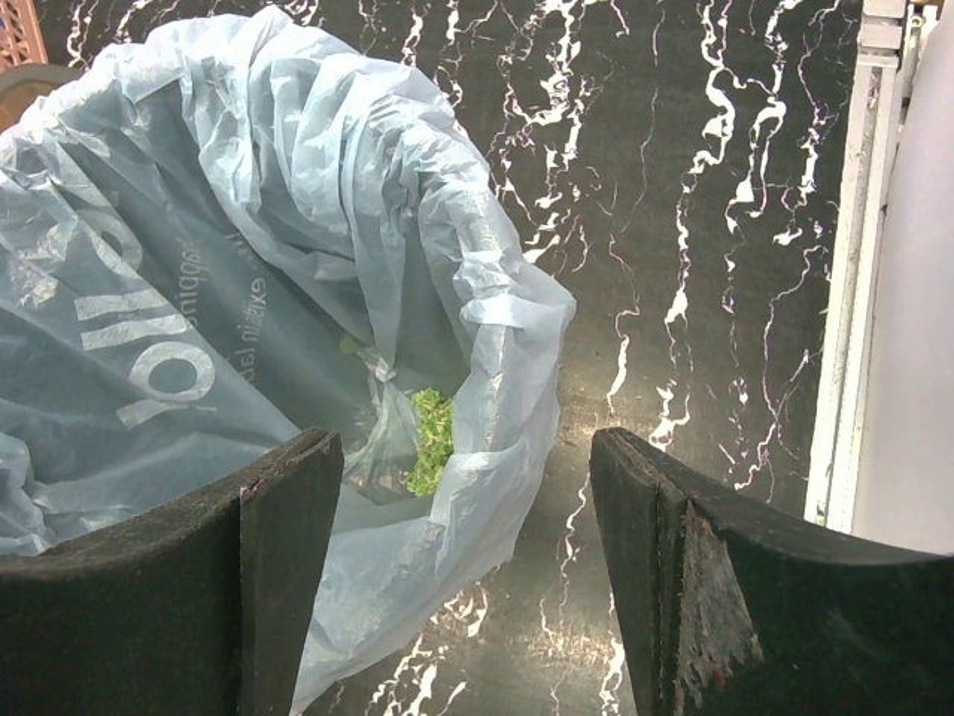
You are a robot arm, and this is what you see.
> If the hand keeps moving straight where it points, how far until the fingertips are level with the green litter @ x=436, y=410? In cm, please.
approx. 17.8 cm
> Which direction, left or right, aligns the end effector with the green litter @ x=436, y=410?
left
